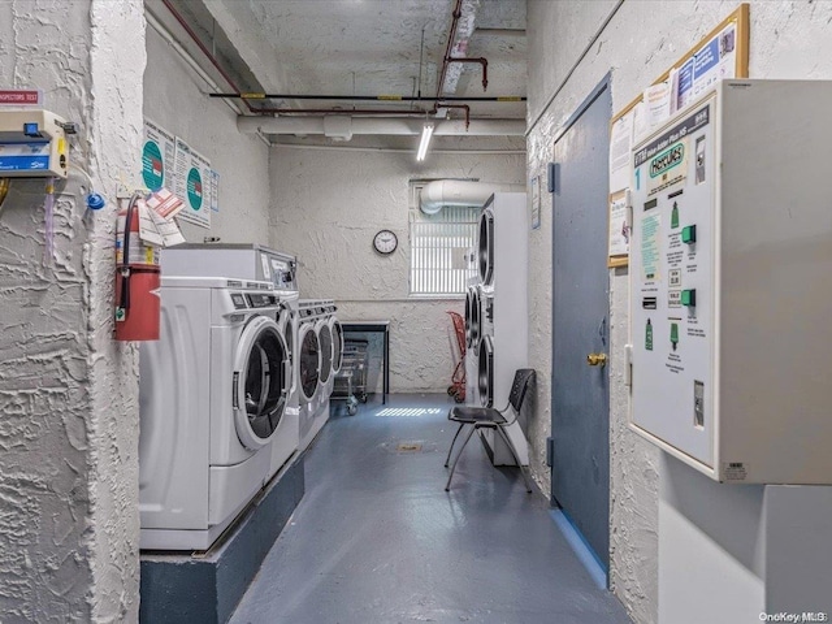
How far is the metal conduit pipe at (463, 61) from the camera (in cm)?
361.5
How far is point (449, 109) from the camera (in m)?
4.404
